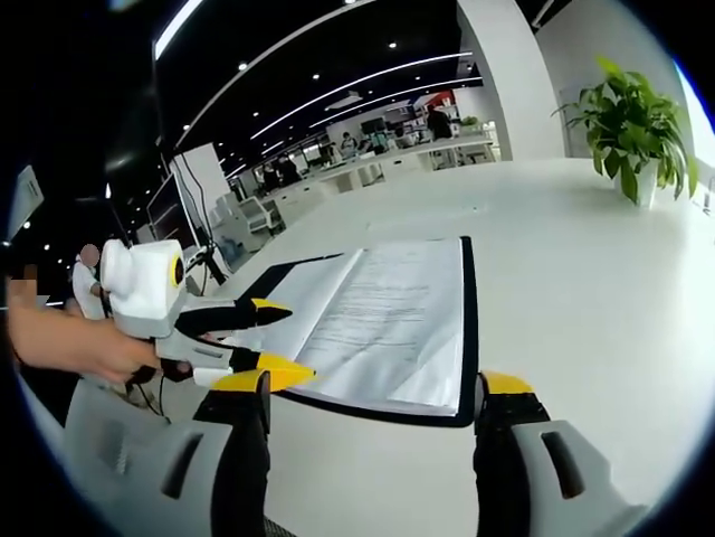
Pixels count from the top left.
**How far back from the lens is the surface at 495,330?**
It's roughly 21.1 cm from the lens.

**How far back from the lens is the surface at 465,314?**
It's roughly 24.3 cm from the lens.

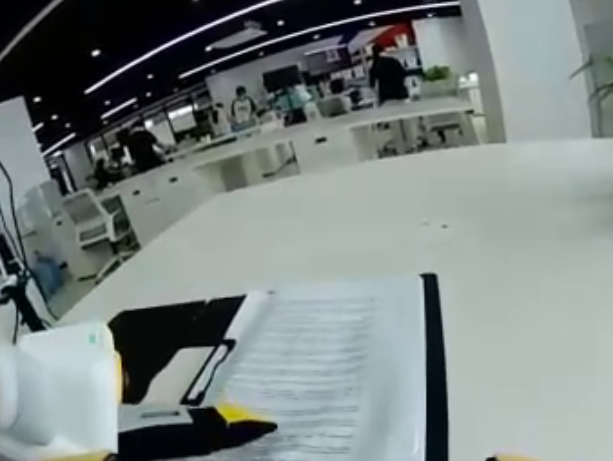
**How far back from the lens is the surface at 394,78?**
It's roughly 436.6 cm from the lens.

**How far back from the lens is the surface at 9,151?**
It's roughly 346.6 cm from the lens.

